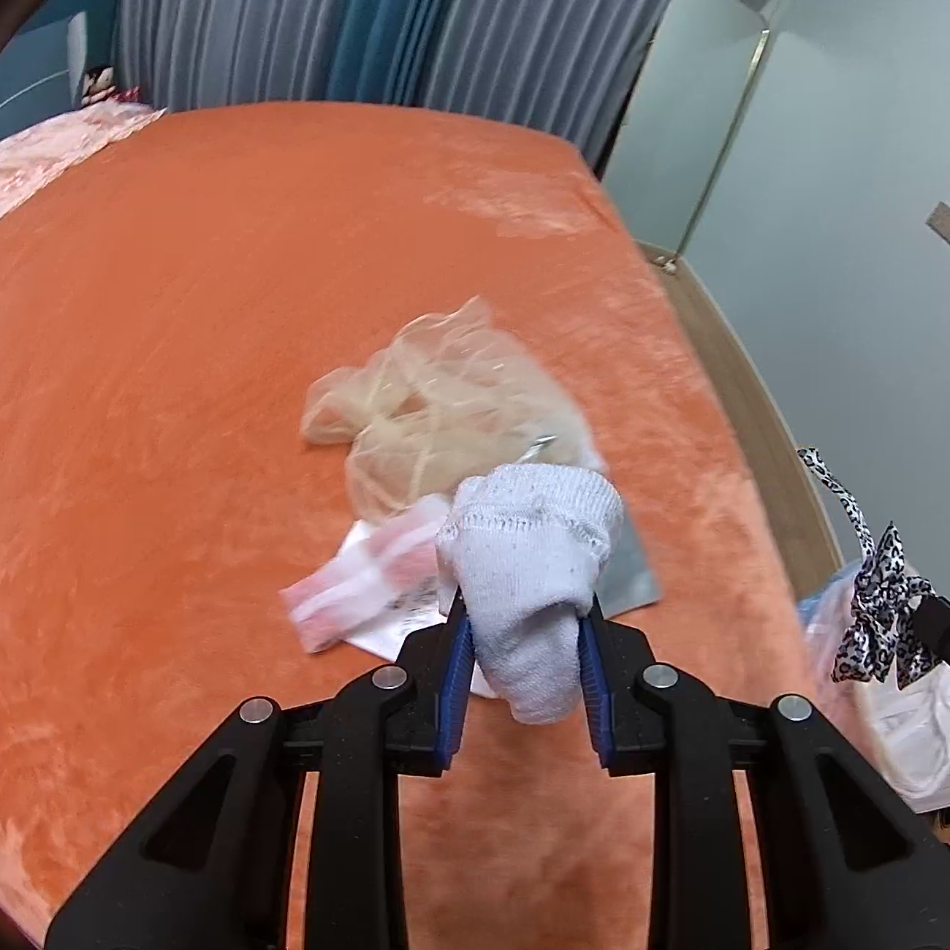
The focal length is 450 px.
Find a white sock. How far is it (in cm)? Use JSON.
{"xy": [527, 536], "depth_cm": 10.8}
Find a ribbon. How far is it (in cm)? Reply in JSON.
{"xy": [880, 634], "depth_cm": 13.3}
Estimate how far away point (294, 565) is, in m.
0.23
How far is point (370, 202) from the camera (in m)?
0.51
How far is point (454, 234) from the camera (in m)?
0.49
